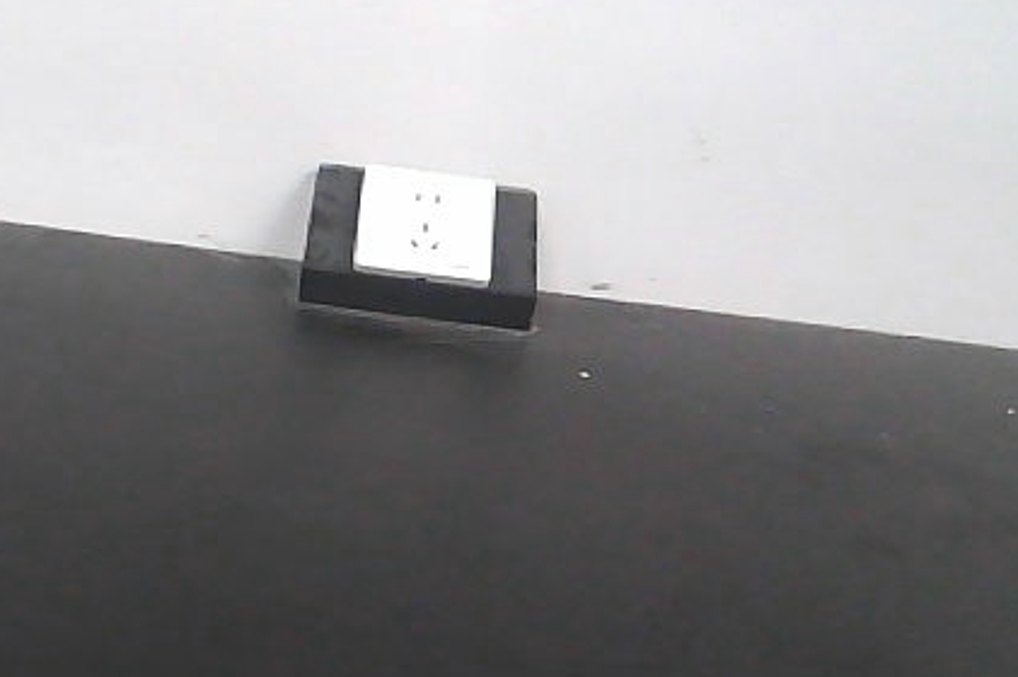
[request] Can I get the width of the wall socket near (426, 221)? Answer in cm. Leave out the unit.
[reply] 8.7
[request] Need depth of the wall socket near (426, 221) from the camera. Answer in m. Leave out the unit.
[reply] 0.769
